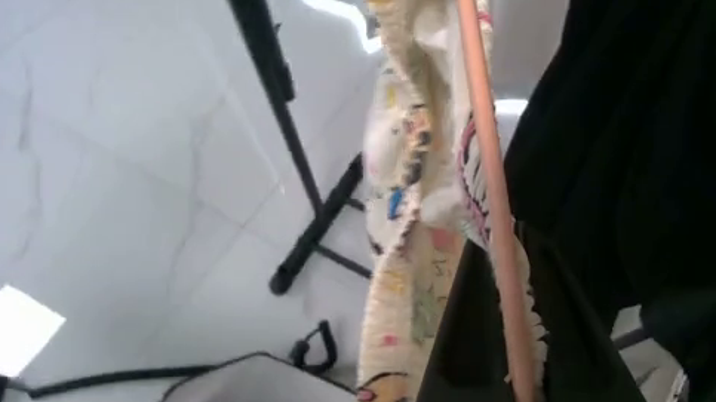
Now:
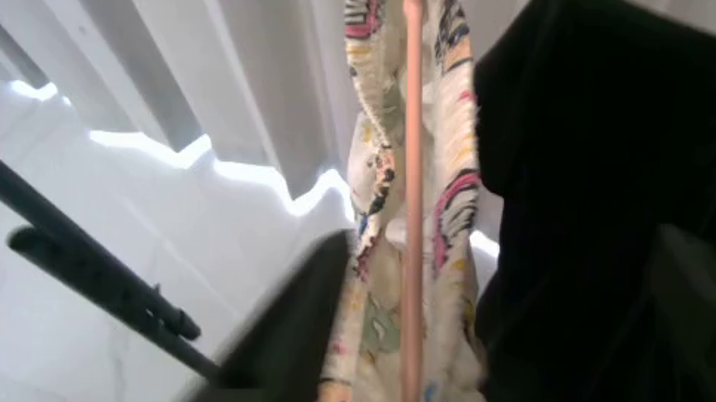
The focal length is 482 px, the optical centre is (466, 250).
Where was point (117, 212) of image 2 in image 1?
[208, 20]
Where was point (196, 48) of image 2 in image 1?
out of view
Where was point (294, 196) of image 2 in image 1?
[370, 35]
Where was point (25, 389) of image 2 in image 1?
[121, 157]
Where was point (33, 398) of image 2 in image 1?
[127, 165]
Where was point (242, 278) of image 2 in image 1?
[314, 99]
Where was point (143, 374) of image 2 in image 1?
[219, 165]
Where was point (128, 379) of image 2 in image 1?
[206, 166]
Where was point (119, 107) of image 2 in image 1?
out of view
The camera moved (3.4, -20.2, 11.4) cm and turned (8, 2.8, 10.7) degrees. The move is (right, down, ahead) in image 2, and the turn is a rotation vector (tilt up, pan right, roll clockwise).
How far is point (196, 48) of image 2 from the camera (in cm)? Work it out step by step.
Same point in image 1: out of view, so can't triangulate
Depth by eye ≈ 94.8 cm
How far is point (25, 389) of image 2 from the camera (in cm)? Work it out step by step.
Same point in image 1: (121, 157)
Lens distortion: too large to triangulate
Depth by eye ≈ 101.4 cm
